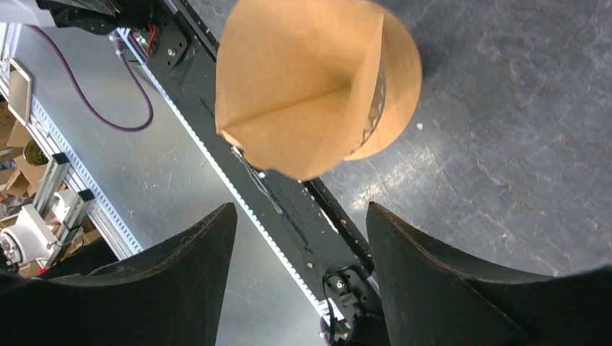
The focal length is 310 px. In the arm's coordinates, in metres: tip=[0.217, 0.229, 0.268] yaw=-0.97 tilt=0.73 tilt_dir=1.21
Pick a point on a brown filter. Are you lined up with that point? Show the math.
Brown filter: at (320, 60)
Going straight down, the gripper lands at: (366, 156)
Gap right in the image ≈ -0.028 m
Gap up in the image ≈ 0.072 m
Image right, in the arm's axes = (cos(yaw), sin(yaw)) = (cos(-0.97), sin(-0.97)) = (0.565, -0.825)
Image up, in the arm's axes = (-sin(yaw), cos(yaw)) = (0.825, 0.565)
Move = gap right × image right + gap up × image up = -0.028 × (0.565, -0.825) + 0.072 × (0.825, 0.565) = (0.044, 0.064) m
New position = tip + move = (0.217, 0.229) + (0.044, 0.064) = (0.261, 0.293) m
Length of the move = √(0.044² + 0.064²) = 0.078 m
Lined up (within 0.02 m)? 0.078 ≥ 0.02, so no
